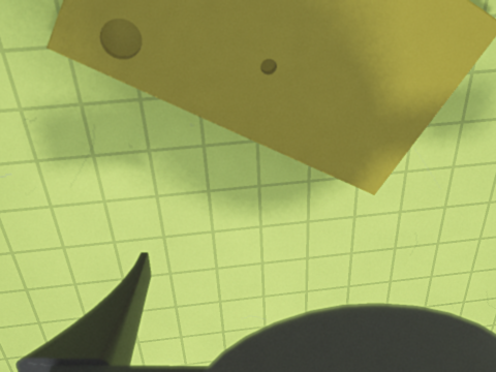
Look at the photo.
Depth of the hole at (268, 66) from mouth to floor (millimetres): 3 mm
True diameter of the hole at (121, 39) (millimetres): 12 mm
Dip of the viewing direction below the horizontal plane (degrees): 57°
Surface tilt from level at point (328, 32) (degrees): 0°
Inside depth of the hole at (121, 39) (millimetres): 4 mm
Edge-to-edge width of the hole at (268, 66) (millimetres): 5 mm
